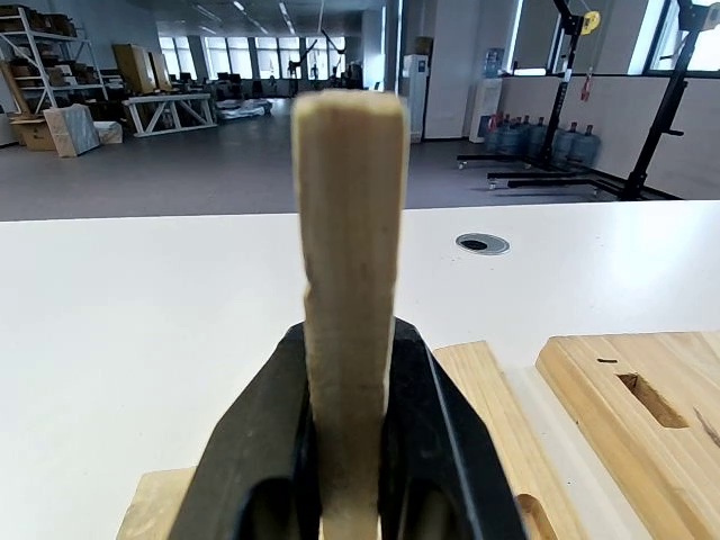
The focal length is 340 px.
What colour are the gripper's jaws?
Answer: Black
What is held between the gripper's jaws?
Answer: A piece of wood
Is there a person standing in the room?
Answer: No
What distance is the spot @ (350, 282) from the camera at in inches?
Answer: Somewhere near 2.0 inches.
